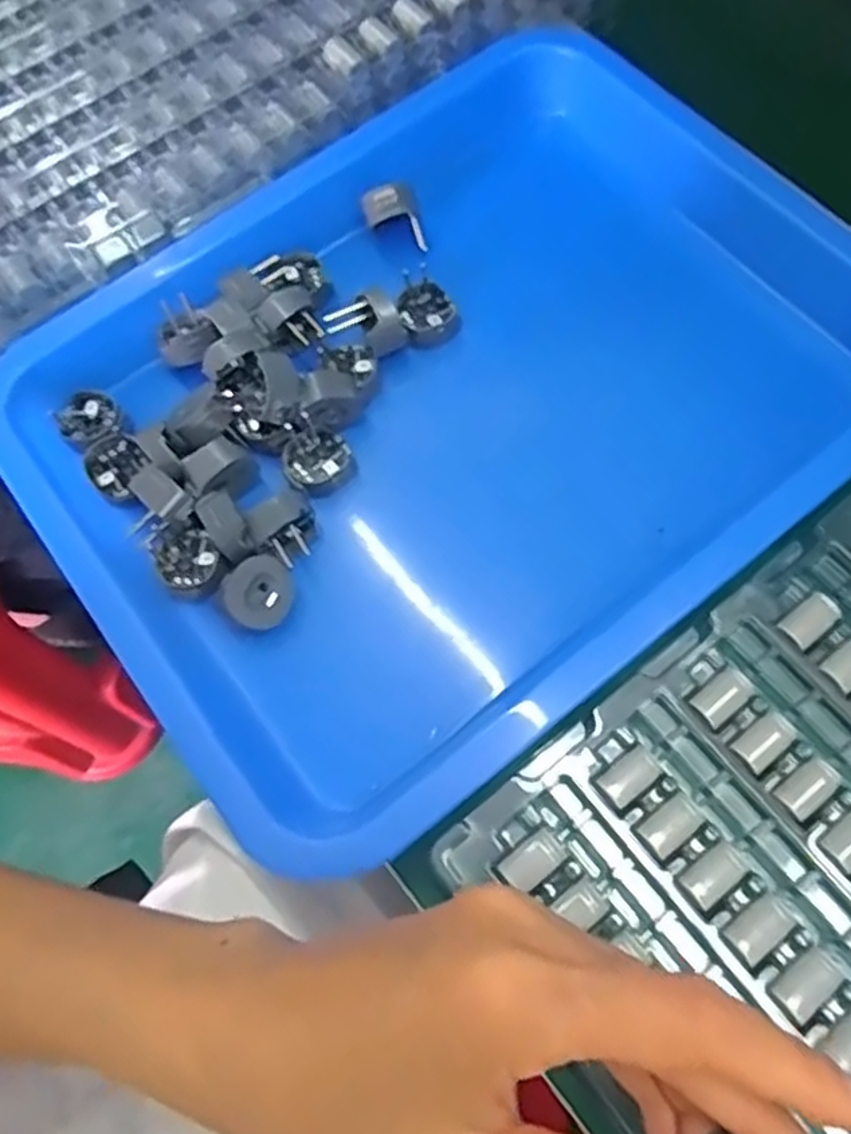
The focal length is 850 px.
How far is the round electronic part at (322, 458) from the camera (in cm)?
35.5
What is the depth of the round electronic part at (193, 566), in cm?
33.7
